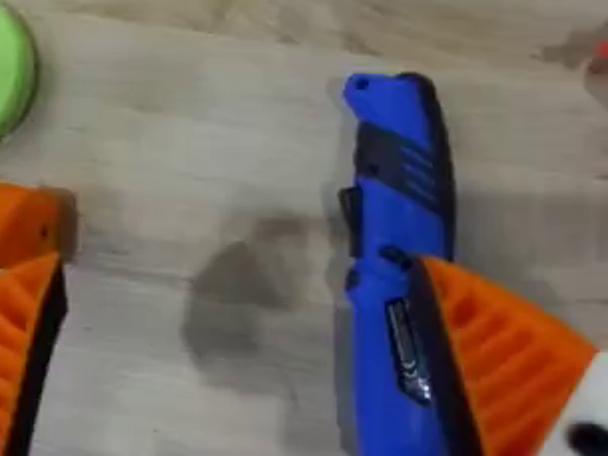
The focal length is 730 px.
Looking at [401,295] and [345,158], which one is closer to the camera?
[401,295]

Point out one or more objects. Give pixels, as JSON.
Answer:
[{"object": "screwdriver", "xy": [397, 277]}]

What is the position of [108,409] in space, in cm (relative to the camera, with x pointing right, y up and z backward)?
(-10.5, -9.7, -37.9)

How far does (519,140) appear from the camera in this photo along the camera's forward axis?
38.3 centimetres

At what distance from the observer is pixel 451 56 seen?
38.4 centimetres

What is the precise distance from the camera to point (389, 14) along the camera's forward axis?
1.262 feet

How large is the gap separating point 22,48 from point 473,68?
232 mm

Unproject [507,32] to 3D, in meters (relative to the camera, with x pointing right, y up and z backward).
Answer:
(0.102, 0.099, -0.384)

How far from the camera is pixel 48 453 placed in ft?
1.24

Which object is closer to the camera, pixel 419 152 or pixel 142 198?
pixel 419 152

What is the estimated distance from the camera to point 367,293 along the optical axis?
0.34m

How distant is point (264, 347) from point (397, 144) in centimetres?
12.5

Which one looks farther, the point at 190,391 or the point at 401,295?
the point at 190,391

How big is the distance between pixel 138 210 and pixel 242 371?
102 millimetres

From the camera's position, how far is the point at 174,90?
0.38m

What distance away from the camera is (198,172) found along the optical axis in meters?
0.38

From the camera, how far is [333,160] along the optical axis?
15.07 inches

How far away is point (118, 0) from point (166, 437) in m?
0.23
